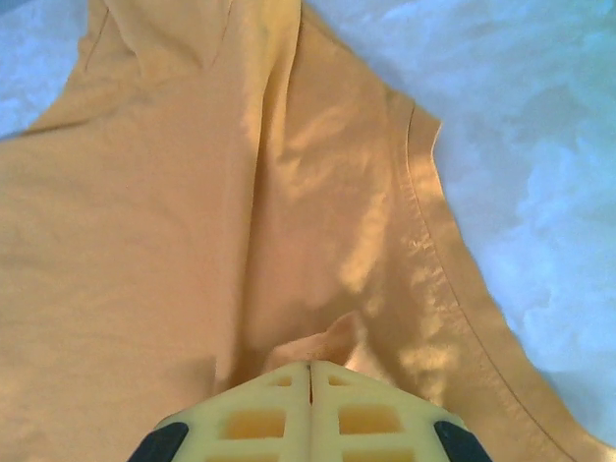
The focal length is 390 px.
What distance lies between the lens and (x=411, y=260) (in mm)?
212

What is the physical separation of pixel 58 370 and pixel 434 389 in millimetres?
254

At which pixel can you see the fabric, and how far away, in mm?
(330, 339), 217 mm

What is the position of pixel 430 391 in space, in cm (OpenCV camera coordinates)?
(6.4, 8.4, 20.0)

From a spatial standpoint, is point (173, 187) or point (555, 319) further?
point (173, 187)

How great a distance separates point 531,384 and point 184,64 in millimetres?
290

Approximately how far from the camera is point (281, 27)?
0.816 ft

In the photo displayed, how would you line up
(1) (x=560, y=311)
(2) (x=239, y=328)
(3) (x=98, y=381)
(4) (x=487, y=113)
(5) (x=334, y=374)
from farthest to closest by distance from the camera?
(3) (x=98, y=381), (2) (x=239, y=328), (4) (x=487, y=113), (1) (x=560, y=311), (5) (x=334, y=374)

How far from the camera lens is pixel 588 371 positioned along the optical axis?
7.18 inches

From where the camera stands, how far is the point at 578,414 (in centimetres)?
18.1

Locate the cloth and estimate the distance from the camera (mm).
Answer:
(139, 241), 265 mm

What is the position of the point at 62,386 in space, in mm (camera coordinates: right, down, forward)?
(-173, 110, 267)

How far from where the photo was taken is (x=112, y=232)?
0.273 m

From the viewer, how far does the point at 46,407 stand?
0.882 feet

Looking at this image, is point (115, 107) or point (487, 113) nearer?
point (487, 113)

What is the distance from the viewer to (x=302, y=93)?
24.5 centimetres

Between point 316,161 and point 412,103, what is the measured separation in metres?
0.064

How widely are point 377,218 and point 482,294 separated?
68 mm

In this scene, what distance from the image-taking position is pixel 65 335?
0.895 ft
